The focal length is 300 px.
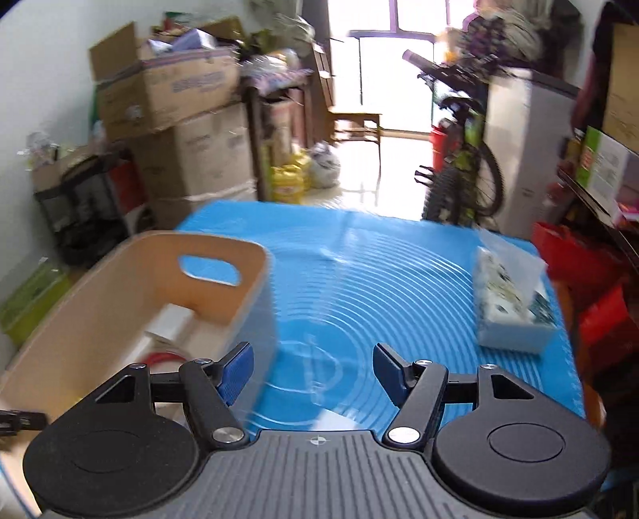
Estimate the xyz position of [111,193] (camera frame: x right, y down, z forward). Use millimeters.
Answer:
(-761, -320, 873)

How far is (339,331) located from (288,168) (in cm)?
129.5

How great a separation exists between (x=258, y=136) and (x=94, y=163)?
69.3cm

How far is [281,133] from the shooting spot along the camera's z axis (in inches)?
57.57

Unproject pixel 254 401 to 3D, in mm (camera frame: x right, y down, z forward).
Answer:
(-61, 116, 265)

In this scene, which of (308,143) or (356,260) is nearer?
(356,260)

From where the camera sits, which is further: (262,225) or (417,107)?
(417,107)

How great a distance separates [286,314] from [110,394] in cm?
30.1

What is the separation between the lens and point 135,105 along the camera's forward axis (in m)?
0.637

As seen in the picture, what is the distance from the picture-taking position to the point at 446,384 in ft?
0.269

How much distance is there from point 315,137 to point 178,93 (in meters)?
1.299

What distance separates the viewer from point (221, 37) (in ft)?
2.698

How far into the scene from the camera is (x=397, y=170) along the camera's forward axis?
2.033 metres

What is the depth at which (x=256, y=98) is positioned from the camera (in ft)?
3.469

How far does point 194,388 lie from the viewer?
0.077 meters

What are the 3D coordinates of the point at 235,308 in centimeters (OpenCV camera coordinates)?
(-9.5, 3.3, 33.5)

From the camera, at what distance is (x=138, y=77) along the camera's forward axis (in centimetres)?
57.5

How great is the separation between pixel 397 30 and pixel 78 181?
114.81 inches

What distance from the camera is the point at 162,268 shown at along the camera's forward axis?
0.335 m

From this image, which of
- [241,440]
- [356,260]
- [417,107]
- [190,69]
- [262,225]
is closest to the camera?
[241,440]

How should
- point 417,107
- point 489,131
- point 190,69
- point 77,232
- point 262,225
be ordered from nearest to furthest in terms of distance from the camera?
point 262,225
point 190,69
point 77,232
point 489,131
point 417,107

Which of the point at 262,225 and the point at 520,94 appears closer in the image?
the point at 262,225

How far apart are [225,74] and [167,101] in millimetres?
320
